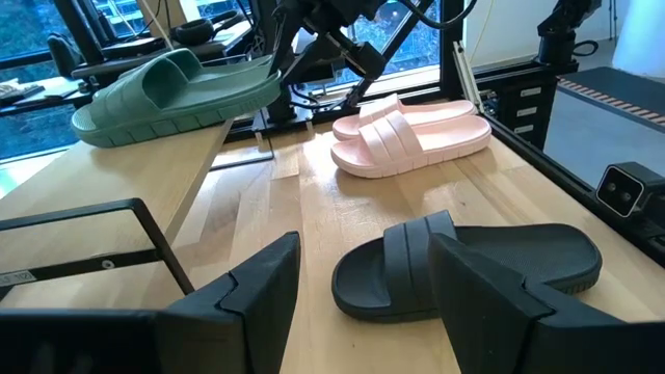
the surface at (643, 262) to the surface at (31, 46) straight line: 442 cm
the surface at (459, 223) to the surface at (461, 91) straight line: 42 cm
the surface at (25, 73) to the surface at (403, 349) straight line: 437 cm
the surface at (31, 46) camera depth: 310 cm
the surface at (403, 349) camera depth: 29 cm
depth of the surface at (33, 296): 42 cm
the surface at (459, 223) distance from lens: 40 cm
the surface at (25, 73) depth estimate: 319 cm
